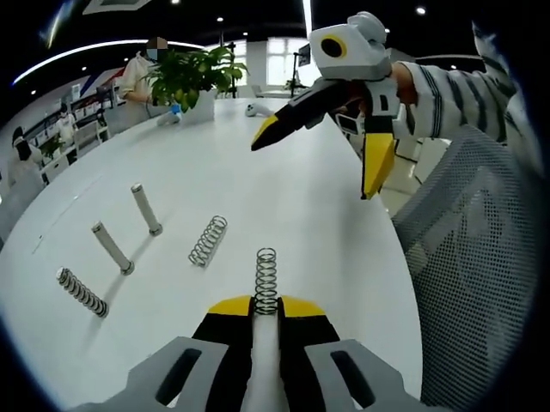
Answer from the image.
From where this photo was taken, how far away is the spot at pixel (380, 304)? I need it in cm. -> 11.2 cm
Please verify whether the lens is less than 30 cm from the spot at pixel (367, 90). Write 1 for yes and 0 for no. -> 1
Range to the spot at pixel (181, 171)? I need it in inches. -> 11.0 in
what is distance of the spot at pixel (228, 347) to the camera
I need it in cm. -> 5.3 cm
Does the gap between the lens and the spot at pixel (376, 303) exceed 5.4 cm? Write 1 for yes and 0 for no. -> 1
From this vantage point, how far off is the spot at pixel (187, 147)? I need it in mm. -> 376 mm
